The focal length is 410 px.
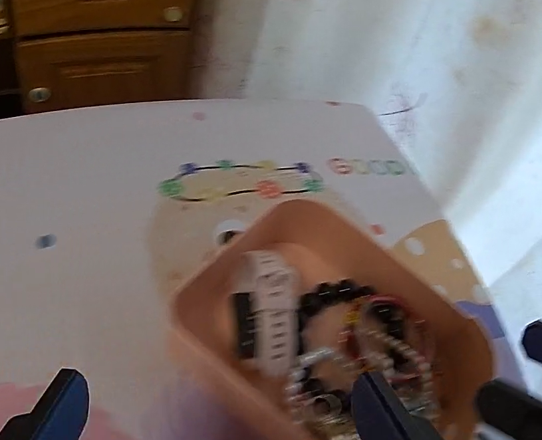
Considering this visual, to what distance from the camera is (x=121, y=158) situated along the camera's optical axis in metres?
0.31

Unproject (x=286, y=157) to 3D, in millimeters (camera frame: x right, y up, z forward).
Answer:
(14, 54, 354)

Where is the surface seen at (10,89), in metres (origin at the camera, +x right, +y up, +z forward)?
(-0.501, 0.278, 0.664)

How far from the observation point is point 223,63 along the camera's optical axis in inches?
23.87

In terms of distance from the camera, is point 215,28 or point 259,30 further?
point 215,28

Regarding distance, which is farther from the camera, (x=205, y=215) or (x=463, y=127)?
(x=463, y=127)

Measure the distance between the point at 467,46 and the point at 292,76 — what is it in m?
0.22

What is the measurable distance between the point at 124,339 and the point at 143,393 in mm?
34

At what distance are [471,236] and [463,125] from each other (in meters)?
0.10

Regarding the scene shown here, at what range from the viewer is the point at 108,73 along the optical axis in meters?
0.73

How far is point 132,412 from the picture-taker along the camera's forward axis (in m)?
0.19

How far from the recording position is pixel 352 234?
259mm

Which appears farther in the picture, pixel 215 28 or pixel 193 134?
pixel 215 28

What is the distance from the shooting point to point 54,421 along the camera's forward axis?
0.257ft

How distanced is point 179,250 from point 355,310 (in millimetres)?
120

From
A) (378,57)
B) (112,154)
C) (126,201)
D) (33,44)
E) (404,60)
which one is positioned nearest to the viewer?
(126,201)

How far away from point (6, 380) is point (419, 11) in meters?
0.45

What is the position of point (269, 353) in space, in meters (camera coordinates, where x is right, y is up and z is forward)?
(0.000, -0.063, 0.188)

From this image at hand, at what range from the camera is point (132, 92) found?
0.78m

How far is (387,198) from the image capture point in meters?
0.36

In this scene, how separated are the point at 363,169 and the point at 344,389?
215 millimetres

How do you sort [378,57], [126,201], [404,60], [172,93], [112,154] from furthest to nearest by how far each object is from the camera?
[172,93] > [378,57] > [404,60] > [112,154] > [126,201]

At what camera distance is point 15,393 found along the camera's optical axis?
177mm
